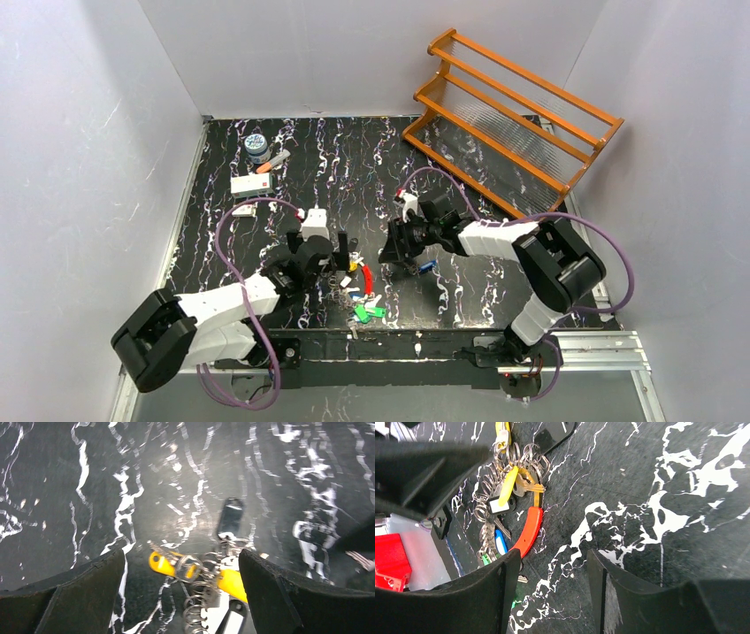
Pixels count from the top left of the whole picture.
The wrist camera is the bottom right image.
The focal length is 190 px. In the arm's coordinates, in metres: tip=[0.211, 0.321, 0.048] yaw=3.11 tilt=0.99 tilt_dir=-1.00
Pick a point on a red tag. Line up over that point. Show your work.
Red tag: pixel (527, 532)
Where the gripper would land: (577, 546)
Offset right in the picture: about -0.057 m
Offset up in the picture: about 0.009 m
Picture right, in the arm's axes = (cos(yaw), sin(yaw)) = (cos(3.11), sin(3.11)) = (-1.000, 0.032)
Picture up, in the arm's axes = (-sin(yaw), cos(yaw)) = (-0.032, -1.000)
Move = offset right * picture right + offset up * picture up = -0.057 * (-1.000, 0.032) + 0.009 * (-0.032, -1.000) = (0.057, -0.011) m
New position = tip + move = (0.211, 0.321) + (0.057, -0.011) = (0.268, 0.310) m
Distance to move = sqrt(0.057^2 + (-0.011)^2) = 0.058 m
Lined up before the move (within 0.02 m)? 0.058 >= 0.02, so no
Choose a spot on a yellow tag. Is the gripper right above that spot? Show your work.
Yellow tag: pixel (507, 485)
Where the gripper would land: (577, 546)
Offset right in the picture: about -0.077 m
Offset up in the picture: about 0.058 m
Picture right, in the arm's axes = (cos(yaw), sin(yaw)) = (cos(3.11), sin(3.11)) = (-1.000, 0.032)
Picture up, in the arm's axes = (-sin(yaw), cos(yaw)) = (-0.032, -1.000)
Move = offset right * picture right + offset up * picture up = -0.077 * (-1.000, 0.032) + 0.058 * (-0.032, -1.000) = (0.075, -0.060) m
New position = tip + move = (0.211, 0.321) + (0.075, -0.060) = (0.286, 0.261) m
Distance to move = sqrt(0.075^2 + (-0.060)^2) = 0.096 m
Lined up (within 0.02 m)? 0.096 >= 0.02, so no
